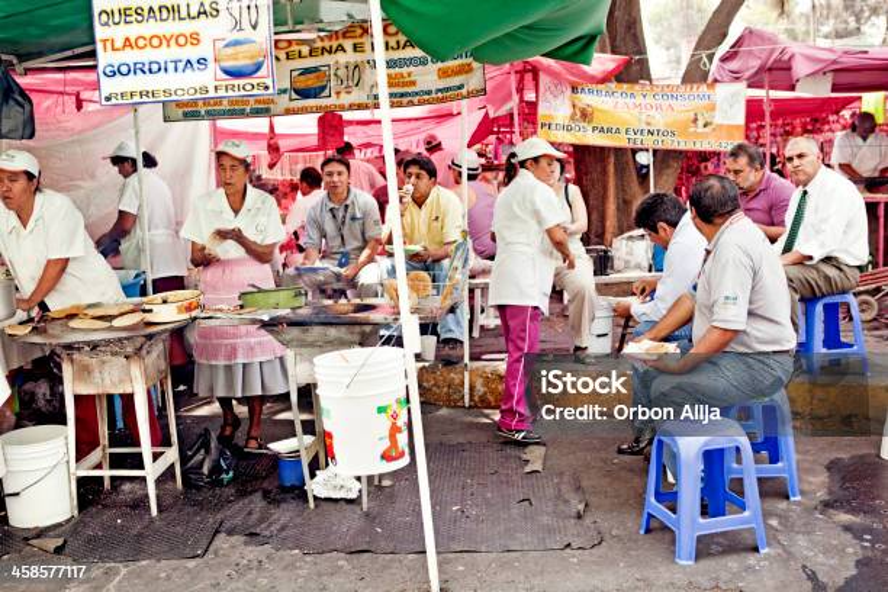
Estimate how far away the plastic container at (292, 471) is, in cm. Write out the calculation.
Opposite edges: (291, 454), (291, 488)
Actual size ≈ 19.0 cm
Size in the image = 488 − 454 = 34 px
Focal length ≈ 840 px
Distance = focal length × actual size / size in the image = 840 × 19.0 / 34 = 469.4 cm
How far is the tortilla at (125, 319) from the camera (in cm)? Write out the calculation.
Opposite edges: (110, 323), (144, 317)
Actual size ≈ 17.3 cm
Size in the image = √((144 − 110)² + (323 − 317)²) = 35 px
Distance = focal length × actual size / size in the image = 840 × 17.3 / 35 = 415.2 cm
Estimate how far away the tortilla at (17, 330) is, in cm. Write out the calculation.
Opposite edges: (4, 329), (32, 328)
Actual size ≈ 14.7 cm
Size in the image = √((32 − 4)² + (329 − 328)²) = 28 px
Distance = focal length × actual size / size in the image = 840 × 14.7 / 28 = 441.0 cm
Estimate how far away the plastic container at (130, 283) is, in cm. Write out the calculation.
Opposite edges: (117, 276), (145, 276)
Actual size ≈ 21.4 cm
Size in the image = 145 − 117 = 28 px
Distance = focal length × actual size / size in the image = 840 × 21.4 / 28 = 642.0 cm
